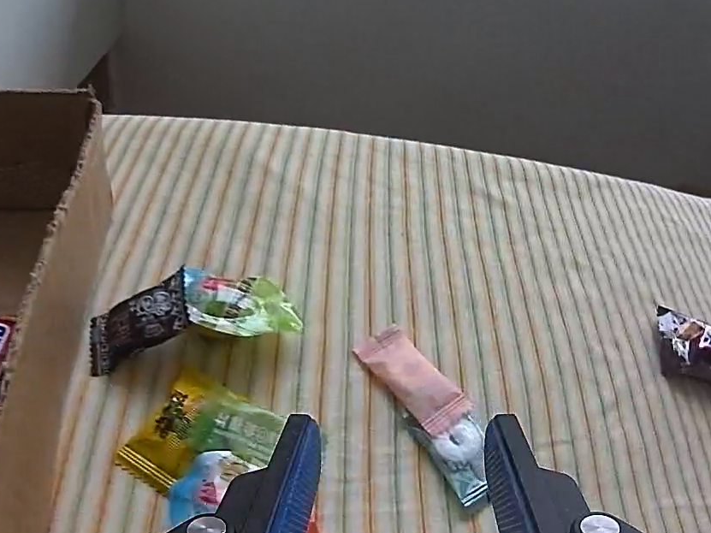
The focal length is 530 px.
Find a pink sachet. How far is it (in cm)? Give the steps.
Position in the image: (423, 390)
Endpoints: (374, 336), (455, 423)
Apparent size = √((455 - 374)² + (423 - 336)²) = 119 px
Actual size ≈ 4.8 cm
Depth = focal length · actual size / apparent size = 530 · 4.8 / 119 = 21.4 cm
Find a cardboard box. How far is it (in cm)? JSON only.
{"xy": [25, 155], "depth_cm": 19.4}
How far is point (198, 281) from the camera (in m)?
0.19
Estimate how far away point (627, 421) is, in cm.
21.4
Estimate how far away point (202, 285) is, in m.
0.19
